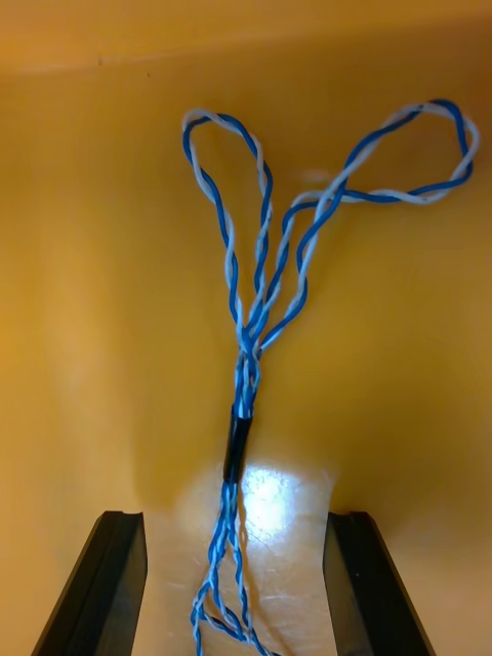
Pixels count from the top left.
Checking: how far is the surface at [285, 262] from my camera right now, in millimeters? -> 88 mm.
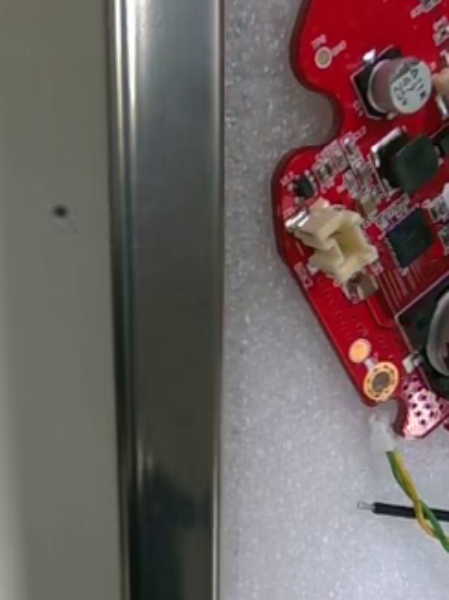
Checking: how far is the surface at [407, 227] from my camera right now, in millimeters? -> 132 mm.
